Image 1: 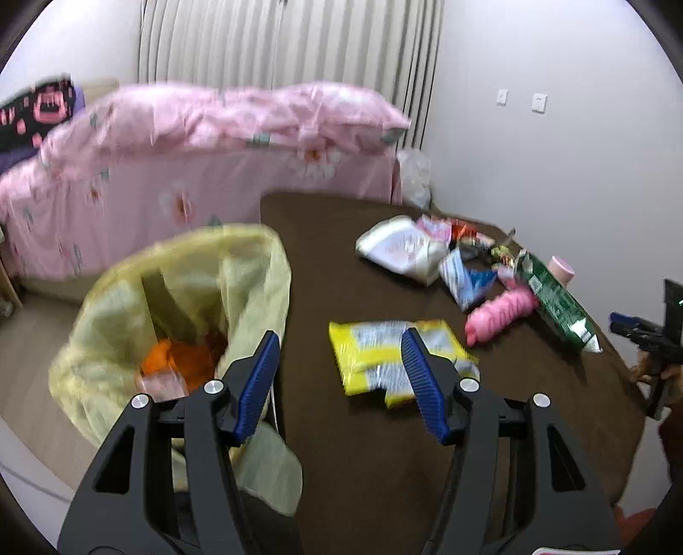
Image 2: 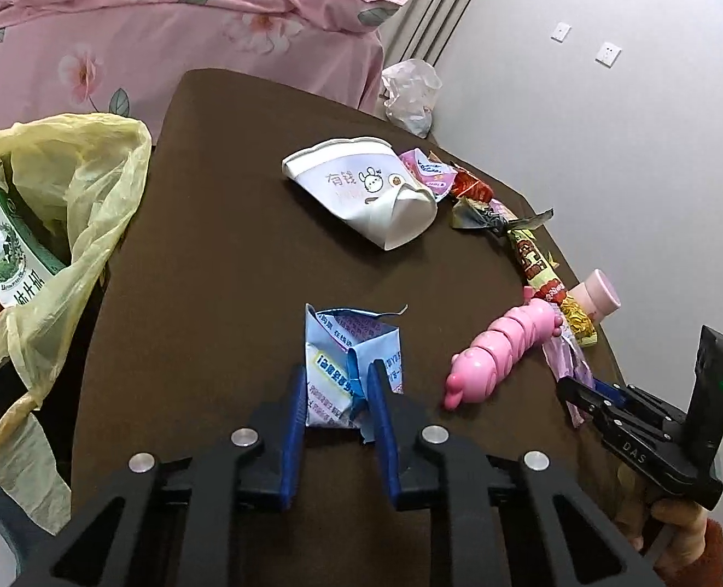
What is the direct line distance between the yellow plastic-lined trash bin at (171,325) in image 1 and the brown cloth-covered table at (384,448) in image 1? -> 10.4in
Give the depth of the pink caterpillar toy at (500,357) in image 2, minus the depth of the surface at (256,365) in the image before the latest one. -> 3.6in
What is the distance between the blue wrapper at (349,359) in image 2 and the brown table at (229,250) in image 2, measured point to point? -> 3.4in
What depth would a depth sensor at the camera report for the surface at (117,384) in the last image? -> 4.0in
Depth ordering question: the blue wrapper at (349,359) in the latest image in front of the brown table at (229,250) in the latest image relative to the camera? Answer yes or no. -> yes
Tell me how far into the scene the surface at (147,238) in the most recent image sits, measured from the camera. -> 5.6in
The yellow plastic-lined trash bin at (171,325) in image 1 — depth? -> 10.2in
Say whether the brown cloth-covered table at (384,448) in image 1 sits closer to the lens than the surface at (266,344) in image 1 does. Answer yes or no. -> no
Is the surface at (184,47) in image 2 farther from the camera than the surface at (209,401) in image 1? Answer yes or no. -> yes
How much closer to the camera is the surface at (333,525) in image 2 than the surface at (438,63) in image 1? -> 57.7in
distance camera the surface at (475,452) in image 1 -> 1.9in
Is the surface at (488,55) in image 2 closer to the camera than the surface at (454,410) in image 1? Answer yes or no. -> no
